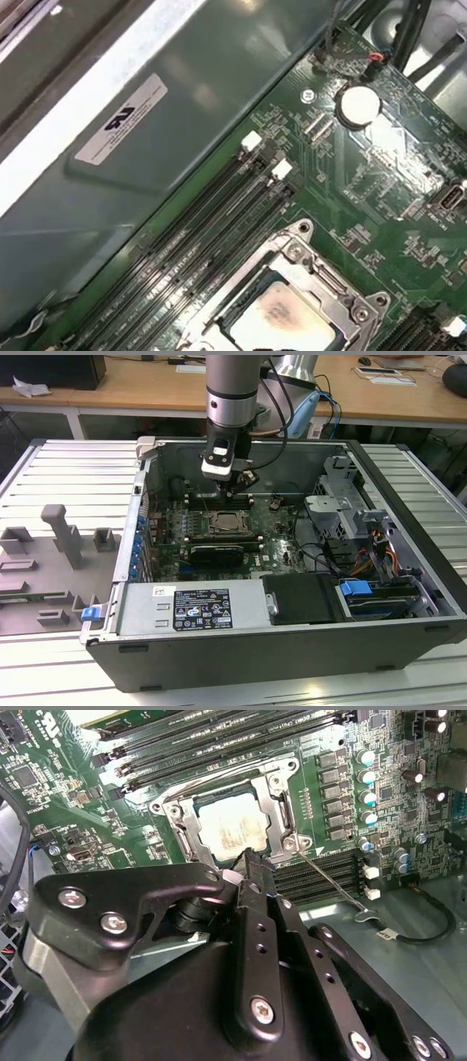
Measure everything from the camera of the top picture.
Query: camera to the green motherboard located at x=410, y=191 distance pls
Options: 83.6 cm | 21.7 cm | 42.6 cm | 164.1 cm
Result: 21.7 cm
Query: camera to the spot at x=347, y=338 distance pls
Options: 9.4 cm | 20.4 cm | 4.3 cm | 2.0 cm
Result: 20.4 cm
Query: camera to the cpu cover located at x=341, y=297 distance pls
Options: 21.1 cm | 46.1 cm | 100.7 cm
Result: 21.1 cm
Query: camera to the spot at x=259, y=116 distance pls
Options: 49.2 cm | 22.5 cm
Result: 22.5 cm
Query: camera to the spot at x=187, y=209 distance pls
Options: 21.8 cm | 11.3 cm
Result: 21.8 cm
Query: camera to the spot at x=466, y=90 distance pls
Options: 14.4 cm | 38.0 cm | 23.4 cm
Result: 23.4 cm
